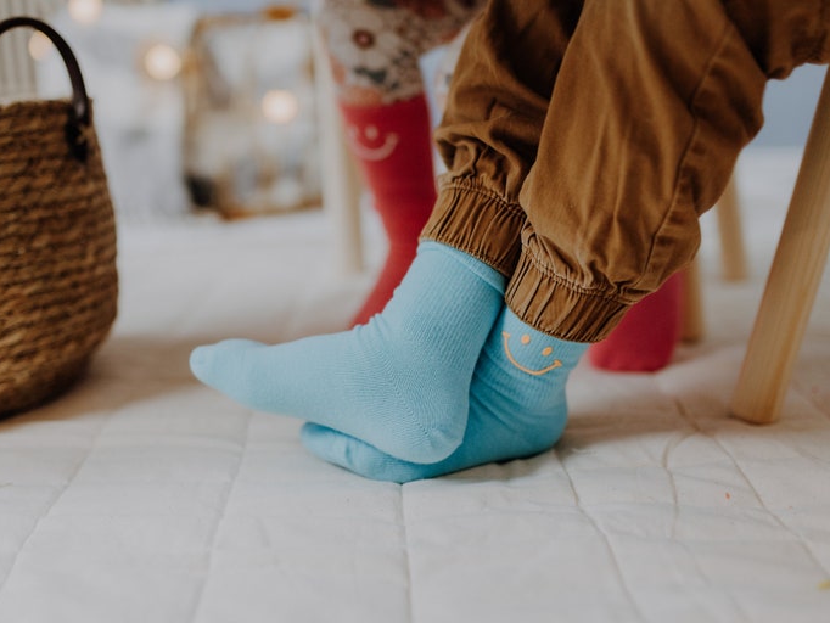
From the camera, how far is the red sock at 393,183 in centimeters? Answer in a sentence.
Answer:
The camera is 104.0 centimetres from the red sock at 393,183.
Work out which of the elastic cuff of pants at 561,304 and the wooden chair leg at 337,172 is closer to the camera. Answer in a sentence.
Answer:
The elastic cuff of pants is closer.
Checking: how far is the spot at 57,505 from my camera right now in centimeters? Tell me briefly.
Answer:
Roughly 74.5 centimetres.
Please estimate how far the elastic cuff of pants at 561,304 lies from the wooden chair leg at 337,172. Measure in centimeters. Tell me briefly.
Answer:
Best guess: 58.2 centimetres.
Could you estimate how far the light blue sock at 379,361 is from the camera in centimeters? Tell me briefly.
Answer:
Maybe 76.4 centimetres.
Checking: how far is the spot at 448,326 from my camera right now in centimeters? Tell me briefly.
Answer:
Maybe 75.3 centimetres.
